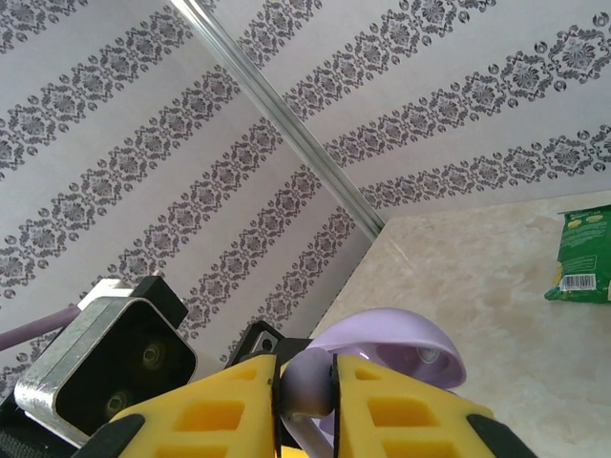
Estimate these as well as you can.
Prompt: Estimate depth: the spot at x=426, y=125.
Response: 632 mm

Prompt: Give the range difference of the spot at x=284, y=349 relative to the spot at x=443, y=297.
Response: -431 mm

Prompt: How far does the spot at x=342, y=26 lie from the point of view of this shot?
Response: 583 mm

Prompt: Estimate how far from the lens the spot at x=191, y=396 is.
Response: 70 mm

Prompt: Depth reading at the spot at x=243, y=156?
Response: 778 mm

